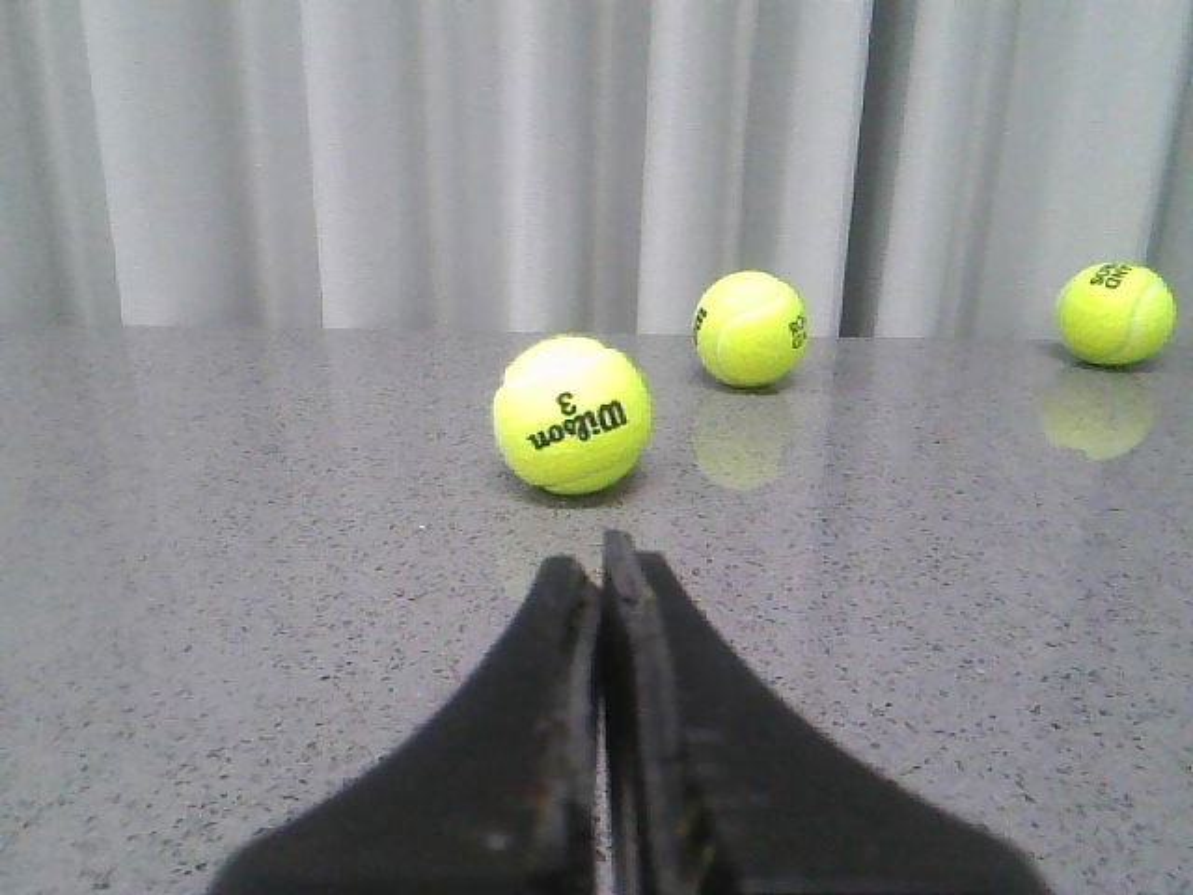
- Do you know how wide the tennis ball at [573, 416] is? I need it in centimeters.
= 6.6
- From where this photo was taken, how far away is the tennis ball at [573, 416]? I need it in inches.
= 14.4
